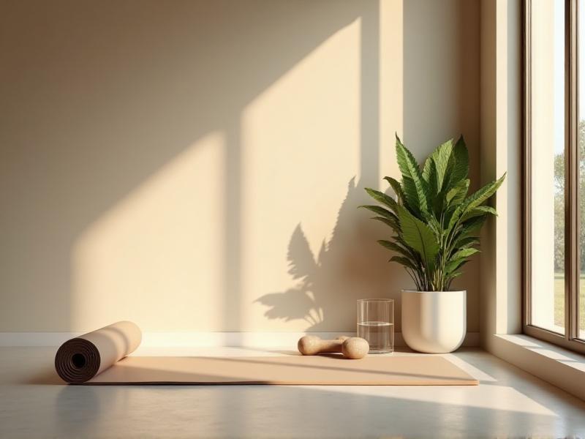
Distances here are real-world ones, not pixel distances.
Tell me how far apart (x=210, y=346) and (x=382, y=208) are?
3.62ft

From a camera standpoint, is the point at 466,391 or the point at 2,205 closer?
the point at 466,391

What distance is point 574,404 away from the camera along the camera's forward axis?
1954mm

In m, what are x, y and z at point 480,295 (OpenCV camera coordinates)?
(0.95, 0.39, 3.23)

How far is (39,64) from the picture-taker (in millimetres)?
3348

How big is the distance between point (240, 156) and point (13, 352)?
4.77 feet

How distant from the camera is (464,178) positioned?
3.01 meters

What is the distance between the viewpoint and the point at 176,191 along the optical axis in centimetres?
331

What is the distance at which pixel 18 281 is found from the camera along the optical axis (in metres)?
3.29

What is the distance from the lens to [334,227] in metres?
3.29

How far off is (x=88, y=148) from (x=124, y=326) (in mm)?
1067

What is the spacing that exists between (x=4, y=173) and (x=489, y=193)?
243 cm

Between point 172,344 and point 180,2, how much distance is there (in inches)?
70.1

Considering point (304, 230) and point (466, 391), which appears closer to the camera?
point (466, 391)

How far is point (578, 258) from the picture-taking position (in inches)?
92.3

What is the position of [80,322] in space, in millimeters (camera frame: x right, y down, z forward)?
(-1086, 525, 3270)

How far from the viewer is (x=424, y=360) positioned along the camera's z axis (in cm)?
273

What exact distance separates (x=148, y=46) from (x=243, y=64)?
51cm

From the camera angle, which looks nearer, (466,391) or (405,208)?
(466,391)

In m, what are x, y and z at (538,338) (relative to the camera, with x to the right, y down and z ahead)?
(1.06, 0.51, 2.76)

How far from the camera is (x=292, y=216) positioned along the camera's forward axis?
3.29 meters
